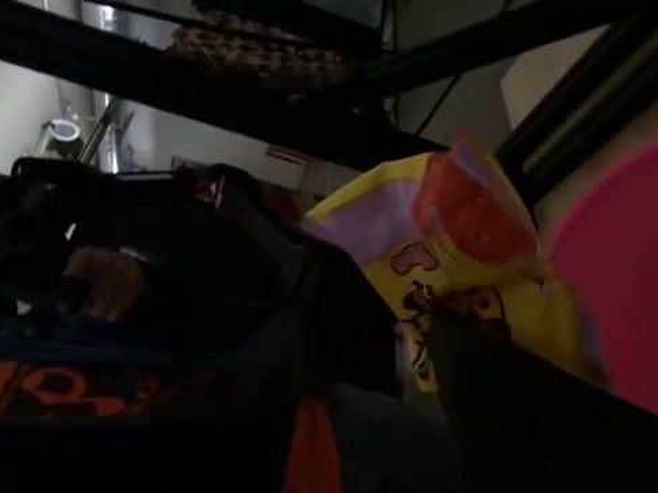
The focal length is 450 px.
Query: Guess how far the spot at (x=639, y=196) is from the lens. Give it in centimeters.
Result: 19.3cm
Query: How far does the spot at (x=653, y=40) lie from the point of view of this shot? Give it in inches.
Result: 12.1in
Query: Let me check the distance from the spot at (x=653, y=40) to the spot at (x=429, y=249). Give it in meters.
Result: 0.325m
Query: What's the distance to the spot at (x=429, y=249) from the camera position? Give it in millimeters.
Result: 99mm
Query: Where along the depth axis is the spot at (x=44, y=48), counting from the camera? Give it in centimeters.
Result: 30.3cm
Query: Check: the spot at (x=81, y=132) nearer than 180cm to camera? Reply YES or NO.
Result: NO
